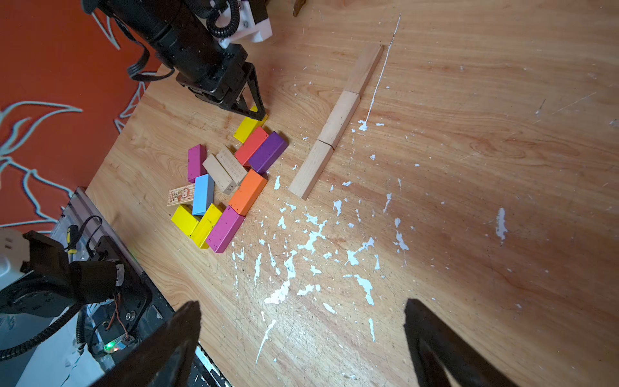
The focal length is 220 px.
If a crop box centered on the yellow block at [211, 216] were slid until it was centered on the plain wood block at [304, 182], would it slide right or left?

right

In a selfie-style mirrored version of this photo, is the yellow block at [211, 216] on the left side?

no

